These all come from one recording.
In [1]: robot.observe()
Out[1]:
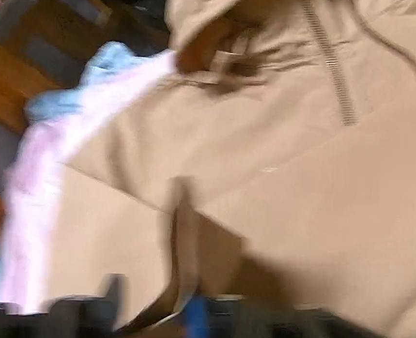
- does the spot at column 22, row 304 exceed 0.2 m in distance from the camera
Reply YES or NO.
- YES.
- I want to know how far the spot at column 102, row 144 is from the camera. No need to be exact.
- 0.44 m.
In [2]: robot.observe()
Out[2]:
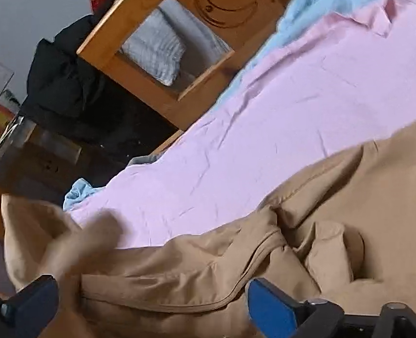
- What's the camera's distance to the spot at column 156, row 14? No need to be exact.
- 0.93 m.
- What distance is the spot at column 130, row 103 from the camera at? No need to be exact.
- 0.99 m.
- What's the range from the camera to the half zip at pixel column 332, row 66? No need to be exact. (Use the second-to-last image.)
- 0.31 m.
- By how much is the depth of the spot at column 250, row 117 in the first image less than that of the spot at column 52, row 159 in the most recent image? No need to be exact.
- 0.76 m.
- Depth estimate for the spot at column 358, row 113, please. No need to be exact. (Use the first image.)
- 0.29 m.
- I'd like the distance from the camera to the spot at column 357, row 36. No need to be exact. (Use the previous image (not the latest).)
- 0.30 m.
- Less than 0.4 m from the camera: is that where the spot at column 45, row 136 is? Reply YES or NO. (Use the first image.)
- NO.
